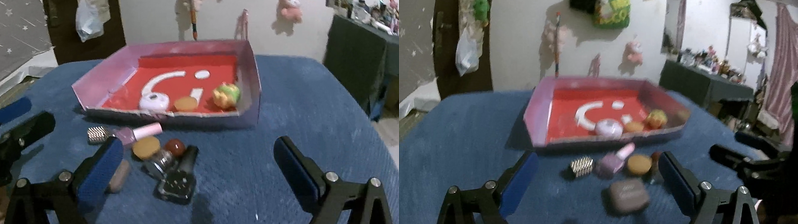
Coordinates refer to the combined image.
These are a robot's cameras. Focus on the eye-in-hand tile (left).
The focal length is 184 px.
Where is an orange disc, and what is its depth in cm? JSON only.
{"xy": [186, 103], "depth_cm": 29.5}
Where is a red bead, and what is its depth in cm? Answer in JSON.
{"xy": [175, 146], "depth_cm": 21.5}
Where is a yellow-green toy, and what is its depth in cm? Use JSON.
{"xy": [226, 95], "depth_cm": 28.2}
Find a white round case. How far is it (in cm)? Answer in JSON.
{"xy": [154, 102], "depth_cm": 29.3}
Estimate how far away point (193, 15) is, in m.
1.250
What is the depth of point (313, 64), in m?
0.426
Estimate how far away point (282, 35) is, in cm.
132.6
